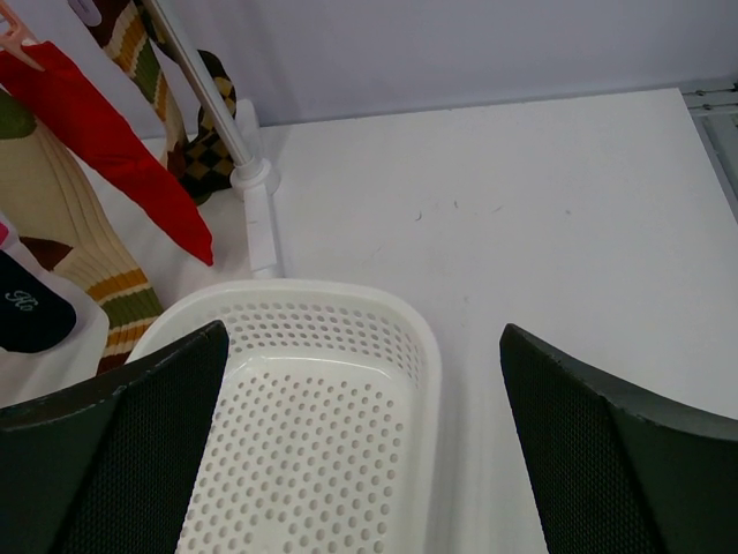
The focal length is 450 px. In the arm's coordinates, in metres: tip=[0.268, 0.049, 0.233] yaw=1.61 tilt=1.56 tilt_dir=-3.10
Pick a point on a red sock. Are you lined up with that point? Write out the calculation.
Red sock: pixel (60, 95)
Spot straight below the gripper: (421, 460)
Error right in the picture ≈ -0.232 m
Error up in the picture ≈ 0.232 m
Picture right, in the arm's axes = (cos(yaw), sin(yaw)) = (cos(1.61), sin(1.61)) = (-0.039, 0.999)
Picture up, in the arm's axes = (-sin(yaw), cos(yaw)) = (-0.999, -0.039)
Move = error right · picture right + error up · picture up = -0.232 · (-0.039, 0.999) + 0.232 · (-0.999, -0.039) = (-0.223, -0.241) m
Target = tip + move = (0.268, 0.049) + (-0.223, -0.241) = (0.045, -0.192) m
Length of the move = √((-0.223)² + (-0.241)²) = 0.328 m
Lined up (within 0.02 m)? 0.328 ≥ 0.02, so no
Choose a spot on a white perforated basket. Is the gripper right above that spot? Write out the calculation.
White perforated basket: pixel (316, 464)
Spot straight below the gripper: (421, 460)
Error right in the picture ≈ -0.090 m
Error up in the picture ≈ 0.027 m
Picture right, in the arm's axes = (cos(yaw), sin(yaw)) = (cos(1.61), sin(1.61)) = (-0.039, 0.999)
Picture up, in the arm's axes = (-sin(yaw), cos(yaw)) = (-0.999, -0.039)
Move = error right · picture right + error up · picture up = -0.090 · (-0.039, 0.999) + 0.027 · (-0.999, -0.039) = (-0.023, -0.091) m
Target = tip + move = (0.268, 0.049) + (-0.023, -0.091) = (0.245, -0.042) m
Length of the move = √((-0.023)² + (-0.091)²) = 0.094 m
Lined up (within 0.02 m)? 0.094 ≥ 0.02, so no
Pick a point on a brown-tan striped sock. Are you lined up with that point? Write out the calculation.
Brown-tan striped sock: pixel (50, 202)
Spot straight below the gripper: (421, 460)
Error right in the picture ≈ -0.284 m
Error up in the picture ≈ 0.200 m
Picture right, in the arm's axes = (cos(yaw), sin(yaw)) = (cos(1.61), sin(1.61)) = (-0.039, 0.999)
Picture up, in the arm's axes = (-sin(yaw), cos(yaw)) = (-0.999, -0.039)
Move = error right · picture right + error up · picture up = -0.284 · (-0.039, 0.999) + 0.200 · (-0.999, -0.039) = (-0.189, -0.292) m
Target = tip + move = (0.268, 0.049) + (-0.189, -0.292) = (0.079, -0.243) m
Length of the move = √((-0.189)² + (-0.292)²) = 0.348 m
Lined up (within 0.02 m)? 0.348 ≥ 0.02, so no
